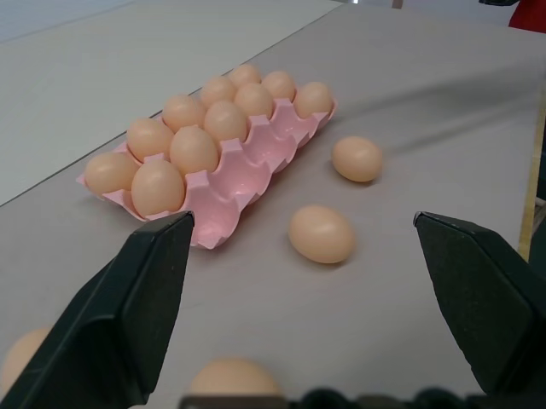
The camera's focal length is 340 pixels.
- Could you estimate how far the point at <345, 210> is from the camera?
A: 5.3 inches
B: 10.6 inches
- B
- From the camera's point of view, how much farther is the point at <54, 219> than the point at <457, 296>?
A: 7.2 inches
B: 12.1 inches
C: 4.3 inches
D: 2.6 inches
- A
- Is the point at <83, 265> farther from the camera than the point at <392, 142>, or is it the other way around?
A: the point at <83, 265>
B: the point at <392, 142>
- B
